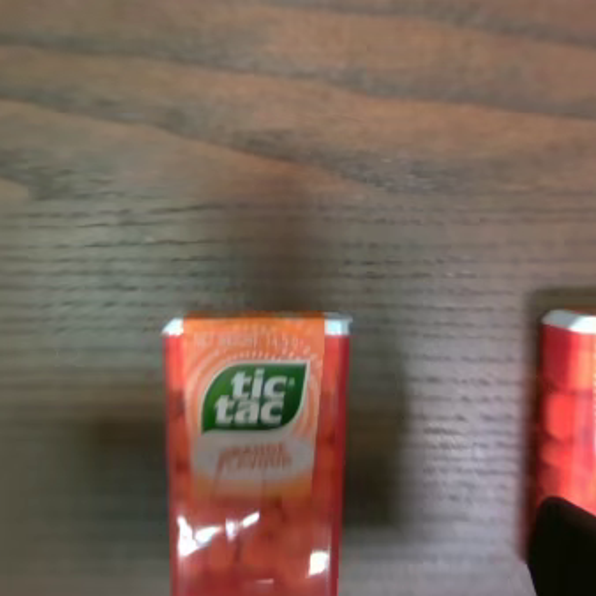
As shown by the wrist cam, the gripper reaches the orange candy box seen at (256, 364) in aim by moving up.
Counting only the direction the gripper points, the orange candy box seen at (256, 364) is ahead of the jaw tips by 2.7 cm.
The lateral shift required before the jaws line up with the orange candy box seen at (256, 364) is 0.1 cm right.
